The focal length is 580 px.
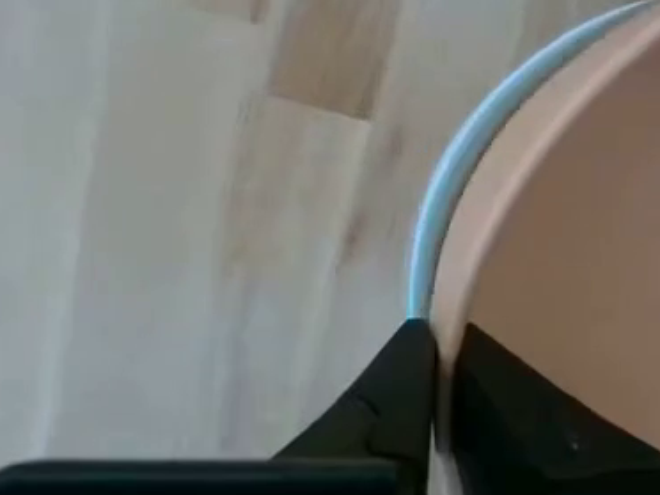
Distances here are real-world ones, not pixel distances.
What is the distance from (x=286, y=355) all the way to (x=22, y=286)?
0.098m

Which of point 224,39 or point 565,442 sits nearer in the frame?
point 565,442

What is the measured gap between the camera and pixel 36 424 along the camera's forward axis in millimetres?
232

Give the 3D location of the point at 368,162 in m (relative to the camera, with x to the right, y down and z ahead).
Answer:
(0.015, -0.031, 0.212)

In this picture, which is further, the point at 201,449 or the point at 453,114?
the point at 201,449

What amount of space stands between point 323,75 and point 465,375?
0.479 feet

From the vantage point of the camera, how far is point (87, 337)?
224 mm

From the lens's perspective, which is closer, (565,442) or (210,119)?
(565,442)

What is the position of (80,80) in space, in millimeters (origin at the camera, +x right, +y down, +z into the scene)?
(-82, -56, 202)

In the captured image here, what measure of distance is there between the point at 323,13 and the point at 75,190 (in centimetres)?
10.6

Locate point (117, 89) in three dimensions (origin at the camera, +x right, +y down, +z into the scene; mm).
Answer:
(-71, -53, 203)

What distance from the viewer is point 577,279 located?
11.4cm

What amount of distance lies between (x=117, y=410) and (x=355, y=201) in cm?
12.3

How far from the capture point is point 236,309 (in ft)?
0.735

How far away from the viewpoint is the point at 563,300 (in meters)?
0.115

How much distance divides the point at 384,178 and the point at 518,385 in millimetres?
146

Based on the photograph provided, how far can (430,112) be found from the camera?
209mm

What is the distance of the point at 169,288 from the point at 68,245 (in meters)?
0.037

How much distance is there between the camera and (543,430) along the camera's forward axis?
63 millimetres

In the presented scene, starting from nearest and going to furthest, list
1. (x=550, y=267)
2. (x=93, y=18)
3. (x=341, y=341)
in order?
(x=550, y=267)
(x=93, y=18)
(x=341, y=341)

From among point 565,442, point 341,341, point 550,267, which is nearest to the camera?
point 565,442

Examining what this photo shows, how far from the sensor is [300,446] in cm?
6.3

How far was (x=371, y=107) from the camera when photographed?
0.681 ft
